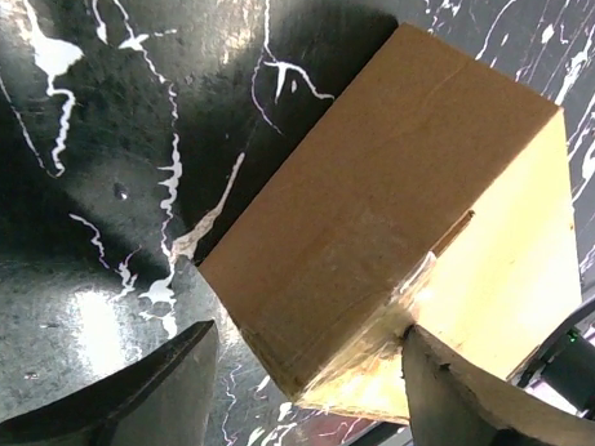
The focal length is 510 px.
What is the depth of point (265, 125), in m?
0.130
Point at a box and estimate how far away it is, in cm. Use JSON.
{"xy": [418, 209], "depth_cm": 11.8}
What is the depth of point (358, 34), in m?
0.130
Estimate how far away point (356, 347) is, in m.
0.123
